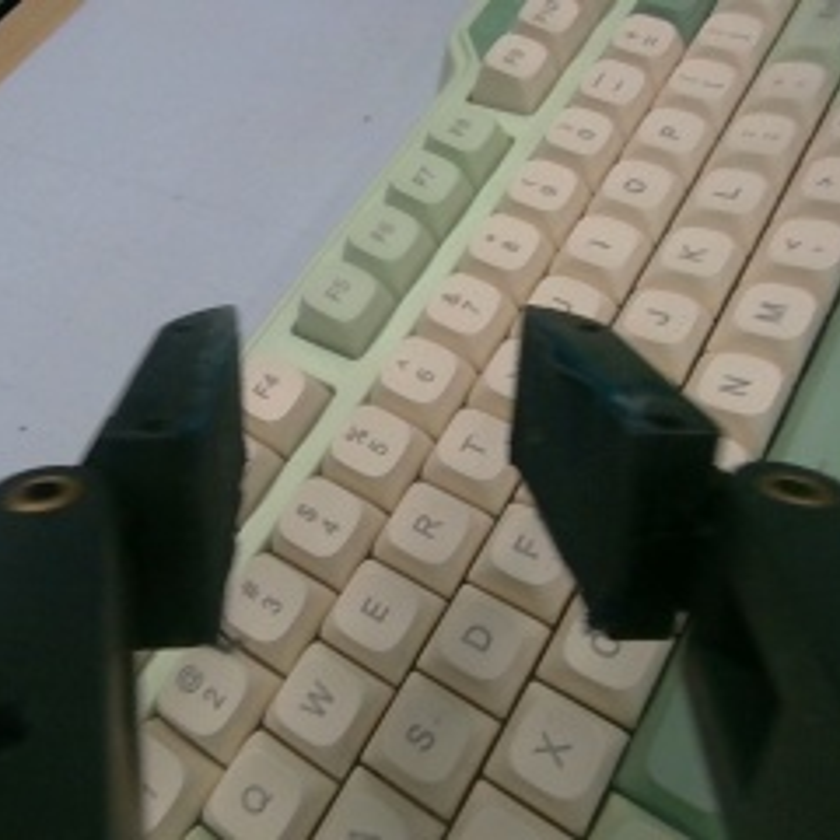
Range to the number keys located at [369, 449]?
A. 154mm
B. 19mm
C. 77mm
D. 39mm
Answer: A
